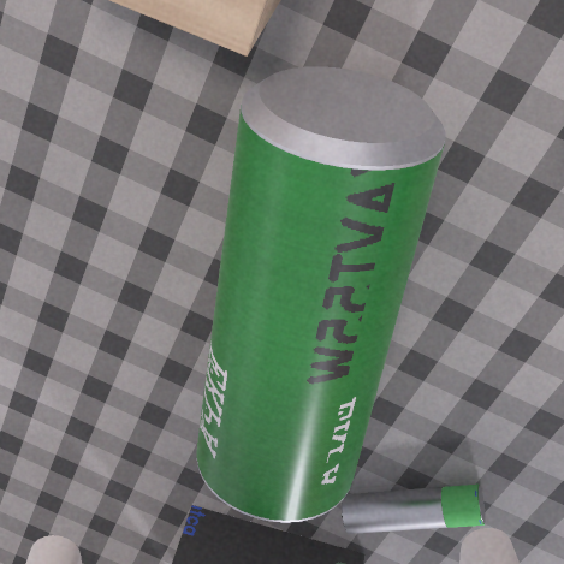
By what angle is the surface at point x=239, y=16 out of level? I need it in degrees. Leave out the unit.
0
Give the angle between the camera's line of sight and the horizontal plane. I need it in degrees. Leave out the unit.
55
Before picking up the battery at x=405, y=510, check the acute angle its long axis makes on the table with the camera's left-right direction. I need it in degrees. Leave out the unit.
17
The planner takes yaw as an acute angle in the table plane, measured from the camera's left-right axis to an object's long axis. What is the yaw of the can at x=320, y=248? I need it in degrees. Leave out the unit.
82
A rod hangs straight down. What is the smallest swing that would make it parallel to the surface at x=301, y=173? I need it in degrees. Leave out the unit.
76
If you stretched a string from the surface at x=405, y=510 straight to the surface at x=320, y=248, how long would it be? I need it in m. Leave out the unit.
0.140
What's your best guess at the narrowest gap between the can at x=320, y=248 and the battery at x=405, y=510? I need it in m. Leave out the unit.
0.029
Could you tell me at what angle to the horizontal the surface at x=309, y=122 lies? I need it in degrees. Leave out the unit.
90
